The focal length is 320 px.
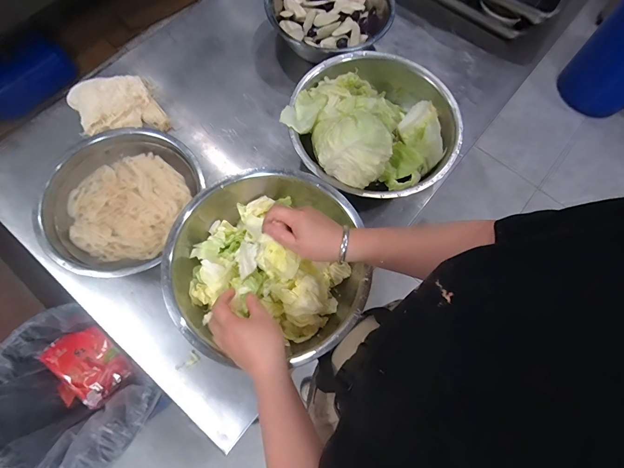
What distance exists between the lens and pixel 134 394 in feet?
2.90

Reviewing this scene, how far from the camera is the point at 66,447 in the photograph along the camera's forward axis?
861 millimetres

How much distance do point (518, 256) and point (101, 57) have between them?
233.4 centimetres

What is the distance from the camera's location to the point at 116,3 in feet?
5.75

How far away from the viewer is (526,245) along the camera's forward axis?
0.35 m

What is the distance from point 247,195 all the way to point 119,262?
0.27 meters

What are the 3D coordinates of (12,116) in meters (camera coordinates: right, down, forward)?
(-1.558, -0.613, 1.666)

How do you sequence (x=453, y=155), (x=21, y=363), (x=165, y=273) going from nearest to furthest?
(x=165, y=273) → (x=453, y=155) → (x=21, y=363)

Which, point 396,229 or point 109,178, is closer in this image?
point 396,229

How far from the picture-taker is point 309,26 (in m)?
0.78

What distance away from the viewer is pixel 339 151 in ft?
1.81

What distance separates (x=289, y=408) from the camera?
36.2 cm

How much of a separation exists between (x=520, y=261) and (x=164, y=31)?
95.2 cm

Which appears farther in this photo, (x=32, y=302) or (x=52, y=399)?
(x=32, y=302)

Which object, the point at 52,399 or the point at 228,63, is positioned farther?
the point at 52,399

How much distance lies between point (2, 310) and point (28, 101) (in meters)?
1.10

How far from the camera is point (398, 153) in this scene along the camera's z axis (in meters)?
0.59

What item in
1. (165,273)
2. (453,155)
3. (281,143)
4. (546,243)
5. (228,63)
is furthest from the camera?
(228,63)

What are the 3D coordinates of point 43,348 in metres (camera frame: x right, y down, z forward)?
(-0.796, 0.340, 0.952)

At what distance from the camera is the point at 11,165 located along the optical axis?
699 millimetres

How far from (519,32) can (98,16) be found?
203.7cm

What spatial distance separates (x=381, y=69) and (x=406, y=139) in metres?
0.24

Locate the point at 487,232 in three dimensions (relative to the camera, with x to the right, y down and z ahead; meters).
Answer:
(0.216, -0.001, 0.396)
